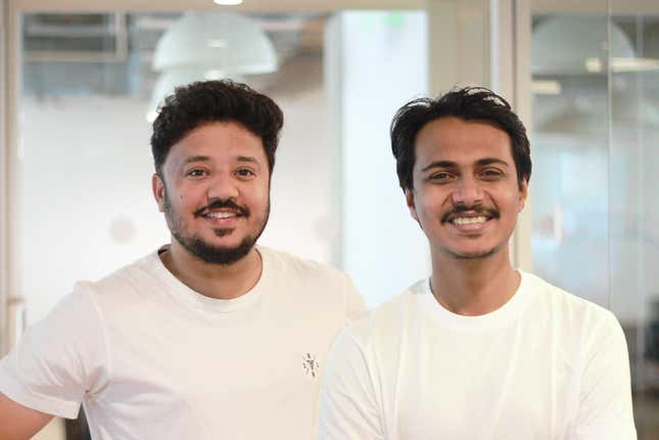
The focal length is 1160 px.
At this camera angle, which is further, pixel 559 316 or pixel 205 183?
pixel 205 183

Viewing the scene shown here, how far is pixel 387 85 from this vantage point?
16.2 ft

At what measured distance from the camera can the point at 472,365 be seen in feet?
6.58

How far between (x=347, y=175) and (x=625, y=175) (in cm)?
180

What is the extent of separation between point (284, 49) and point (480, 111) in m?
2.47

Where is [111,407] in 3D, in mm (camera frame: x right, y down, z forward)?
(-456, 393, 2428)

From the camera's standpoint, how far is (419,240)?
4734mm

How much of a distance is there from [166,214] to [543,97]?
56.3 inches

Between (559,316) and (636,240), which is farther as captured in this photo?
(636,240)

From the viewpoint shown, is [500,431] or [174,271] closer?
[500,431]

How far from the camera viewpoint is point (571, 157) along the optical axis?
331 centimetres

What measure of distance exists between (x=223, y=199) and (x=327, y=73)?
7.75 feet

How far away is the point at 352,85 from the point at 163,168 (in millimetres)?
2370

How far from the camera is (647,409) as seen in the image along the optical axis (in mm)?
3074

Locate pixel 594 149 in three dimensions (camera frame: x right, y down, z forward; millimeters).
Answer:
(733, -194, 3211)

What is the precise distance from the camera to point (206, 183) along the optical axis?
96.0 inches

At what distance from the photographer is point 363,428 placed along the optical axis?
6.64 ft

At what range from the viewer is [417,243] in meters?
4.75

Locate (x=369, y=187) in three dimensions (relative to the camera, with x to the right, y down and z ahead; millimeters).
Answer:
(170, -138, 4953)

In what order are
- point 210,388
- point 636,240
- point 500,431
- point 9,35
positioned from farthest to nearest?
1. point 9,35
2. point 636,240
3. point 210,388
4. point 500,431

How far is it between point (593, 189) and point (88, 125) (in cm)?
194

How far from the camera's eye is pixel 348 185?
474 centimetres

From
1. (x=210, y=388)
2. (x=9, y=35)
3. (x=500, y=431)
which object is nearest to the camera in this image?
(x=500, y=431)
